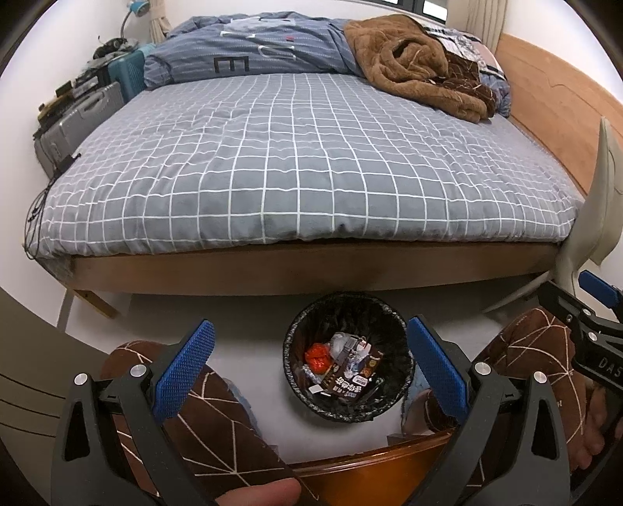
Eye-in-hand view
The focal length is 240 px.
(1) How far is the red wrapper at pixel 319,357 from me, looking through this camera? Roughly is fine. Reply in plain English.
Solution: The z-distance from the camera to the red wrapper at pixel 319,357 is 61 cm.
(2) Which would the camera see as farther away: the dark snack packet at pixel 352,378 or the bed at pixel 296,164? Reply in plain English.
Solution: Comparing the dark snack packet at pixel 352,378 with the bed at pixel 296,164, the object at greater depth is the dark snack packet.
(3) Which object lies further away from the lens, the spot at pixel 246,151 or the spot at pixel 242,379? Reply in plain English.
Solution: Of the spot at pixel 246,151 and the spot at pixel 242,379, the more distant from the viewpoint is the spot at pixel 242,379.
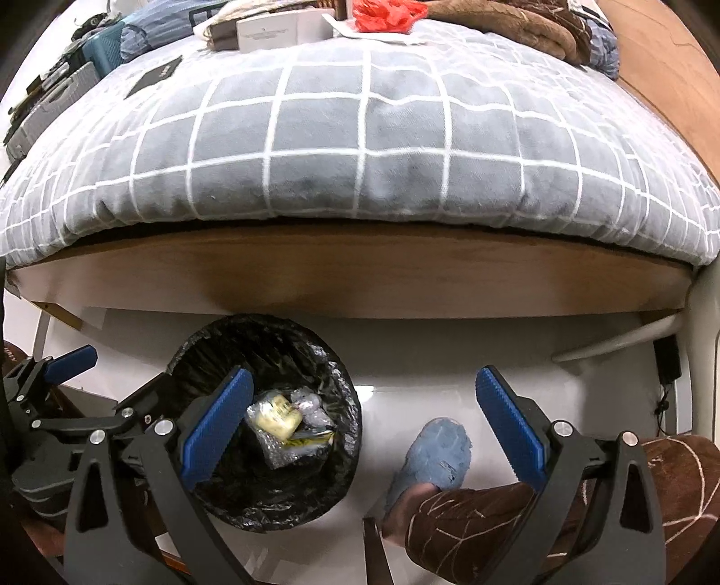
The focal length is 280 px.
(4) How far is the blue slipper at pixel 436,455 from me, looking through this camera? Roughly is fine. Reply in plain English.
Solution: The z-distance from the camera to the blue slipper at pixel 436,455 is 44 cm.
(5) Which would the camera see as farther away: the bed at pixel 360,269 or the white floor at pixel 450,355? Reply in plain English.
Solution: Comparing the bed at pixel 360,269 with the white floor at pixel 450,355, the object at greater depth is the white floor.
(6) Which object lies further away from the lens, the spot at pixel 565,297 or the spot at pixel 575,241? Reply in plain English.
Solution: Of the spot at pixel 565,297 and the spot at pixel 575,241, the more distant from the viewpoint is the spot at pixel 565,297.
